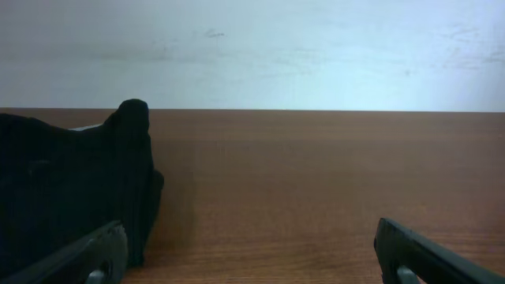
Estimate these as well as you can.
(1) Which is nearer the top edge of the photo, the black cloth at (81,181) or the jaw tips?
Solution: The black cloth at (81,181) is closer to the top edge than the jaw tips.
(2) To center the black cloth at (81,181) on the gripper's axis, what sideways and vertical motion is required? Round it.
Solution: The gripper should go 19 centimeters to the left and 9 centimeters down.
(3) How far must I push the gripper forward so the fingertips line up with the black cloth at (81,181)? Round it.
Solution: That'd be 17 centimeters.
